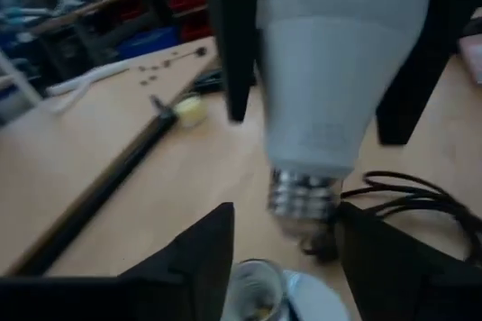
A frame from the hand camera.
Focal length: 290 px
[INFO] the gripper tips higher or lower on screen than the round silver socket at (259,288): higher
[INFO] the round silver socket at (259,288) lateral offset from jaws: left by 8 millimetres
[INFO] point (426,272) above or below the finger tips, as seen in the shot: below
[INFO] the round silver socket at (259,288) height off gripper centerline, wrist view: down by 83 millimetres
